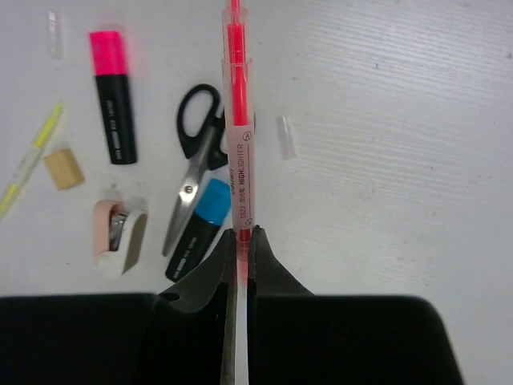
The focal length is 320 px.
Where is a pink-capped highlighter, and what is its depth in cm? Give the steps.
Location: (109, 62)
Edge pixels: (105, 31), (124, 163)
Span in pixels = √((124 - 105)² + (163 - 31)²) = 133 px
Real span ≈ 10.4 cm
Depth = focal length · real span / span in pixels = 320 · 10.4 / 133 = 25.0 cm
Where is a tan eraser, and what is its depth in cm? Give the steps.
Location: (61, 164)
Edge pixels: (56, 152), (71, 186)
Span in pixels = √((71 - 56)² + (186 - 152)²) = 37 px
Real span ≈ 3.2 cm
Depth = focal length · real span / span in pixels = 320 · 3.2 / 37 = 27.7 cm
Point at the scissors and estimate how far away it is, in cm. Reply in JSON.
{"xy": [203, 152], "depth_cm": 26.1}
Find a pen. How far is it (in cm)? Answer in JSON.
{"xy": [239, 116], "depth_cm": 11.1}
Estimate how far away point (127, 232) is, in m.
0.267
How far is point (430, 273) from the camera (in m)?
0.259
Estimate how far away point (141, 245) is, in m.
0.295
